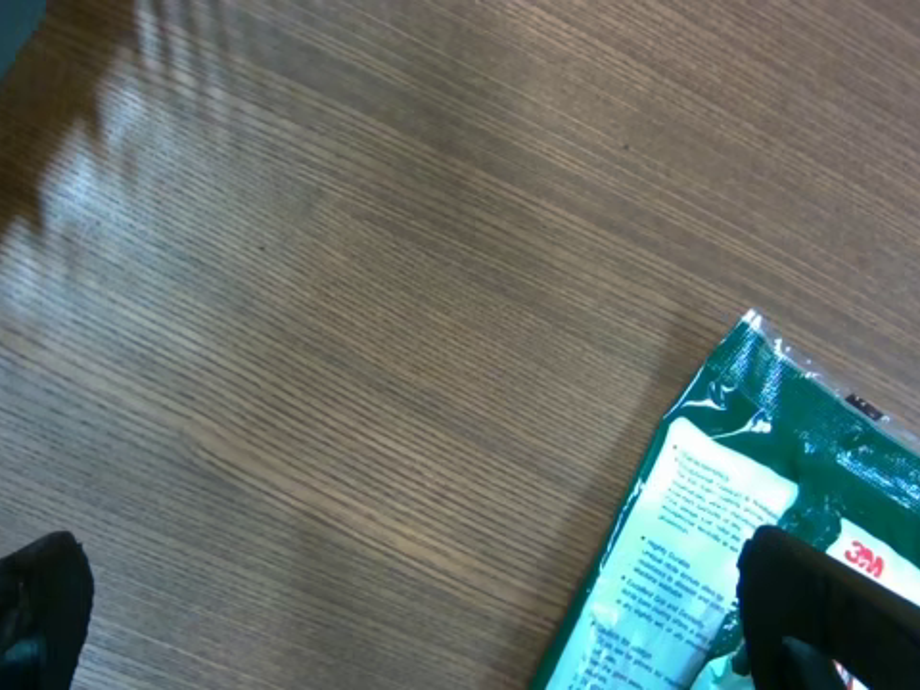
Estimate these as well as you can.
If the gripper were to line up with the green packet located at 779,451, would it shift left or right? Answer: Hmm, right.
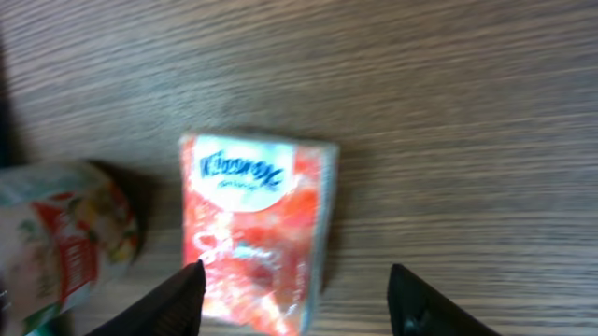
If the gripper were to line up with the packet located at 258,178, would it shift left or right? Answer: Hmm, left.
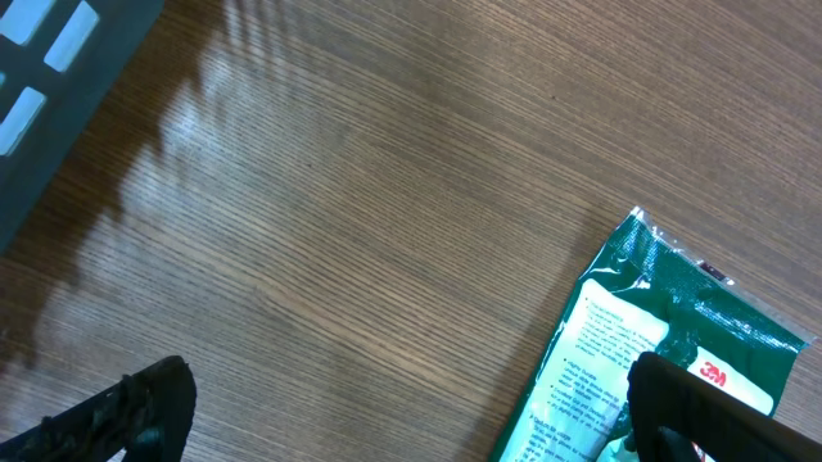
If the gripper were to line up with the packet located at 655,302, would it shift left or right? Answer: Hmm, right.
